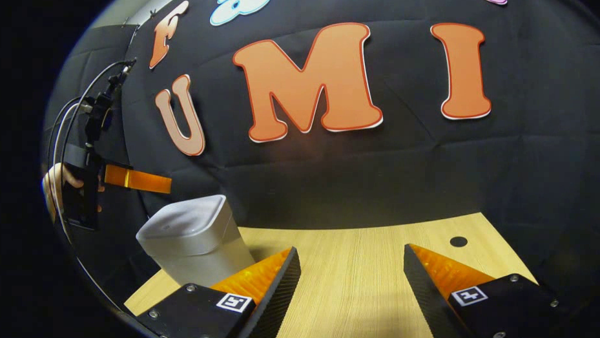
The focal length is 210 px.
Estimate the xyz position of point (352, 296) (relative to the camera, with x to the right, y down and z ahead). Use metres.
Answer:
(0.109, 0.362, 0.416)

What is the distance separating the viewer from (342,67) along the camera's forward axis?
0.43m

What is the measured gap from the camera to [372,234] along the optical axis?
0.62m

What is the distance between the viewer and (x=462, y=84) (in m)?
0.36

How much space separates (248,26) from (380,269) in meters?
0.86

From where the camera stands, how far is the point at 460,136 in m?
0.42

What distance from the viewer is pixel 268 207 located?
0.68m

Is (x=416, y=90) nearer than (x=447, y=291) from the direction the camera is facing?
No

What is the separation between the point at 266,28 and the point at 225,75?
7.48 inches

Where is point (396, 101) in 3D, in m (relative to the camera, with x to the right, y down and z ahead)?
(0.225, -0.185, 0.436)

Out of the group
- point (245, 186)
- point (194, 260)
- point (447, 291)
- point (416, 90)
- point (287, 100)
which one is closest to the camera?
point (447, 291)

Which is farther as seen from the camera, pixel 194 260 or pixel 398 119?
pixel 398 119

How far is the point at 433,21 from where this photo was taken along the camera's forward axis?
0.31 m

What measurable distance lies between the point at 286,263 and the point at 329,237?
57.8 cm

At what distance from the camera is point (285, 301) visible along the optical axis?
0.10 metres

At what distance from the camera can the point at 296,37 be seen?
1.422 ft

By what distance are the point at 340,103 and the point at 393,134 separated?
16.0cm

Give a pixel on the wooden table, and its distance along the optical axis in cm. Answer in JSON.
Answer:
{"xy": [355, 285], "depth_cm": 44.6}
